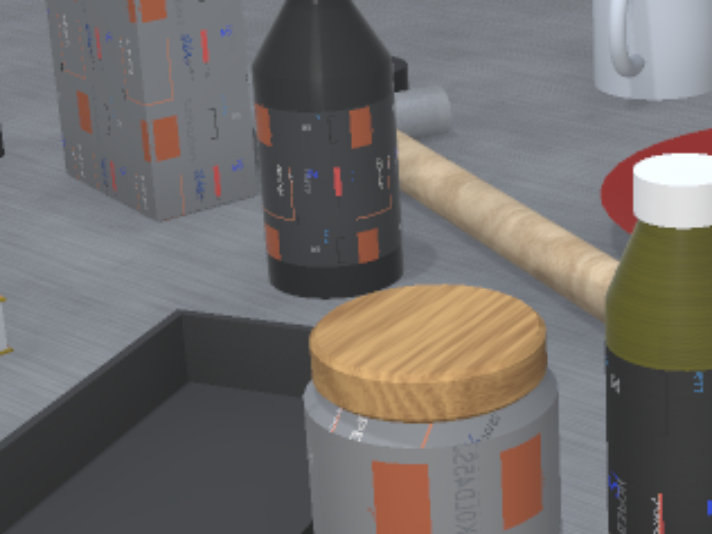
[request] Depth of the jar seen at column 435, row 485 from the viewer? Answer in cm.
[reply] 53.5 centimeters
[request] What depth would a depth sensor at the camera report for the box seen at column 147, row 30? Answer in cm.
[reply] 92.2 centimeters
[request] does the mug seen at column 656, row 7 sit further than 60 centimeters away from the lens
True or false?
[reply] true
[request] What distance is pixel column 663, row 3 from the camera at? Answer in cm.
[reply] 107.5 centimeters
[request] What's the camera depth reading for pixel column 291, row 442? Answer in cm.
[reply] 71.6 centimeters
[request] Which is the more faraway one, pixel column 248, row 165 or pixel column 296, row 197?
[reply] pixel column 248, row 165
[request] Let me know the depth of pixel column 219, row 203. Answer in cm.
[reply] 97.1 centimeters
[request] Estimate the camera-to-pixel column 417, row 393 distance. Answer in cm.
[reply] 52.8 centimeters
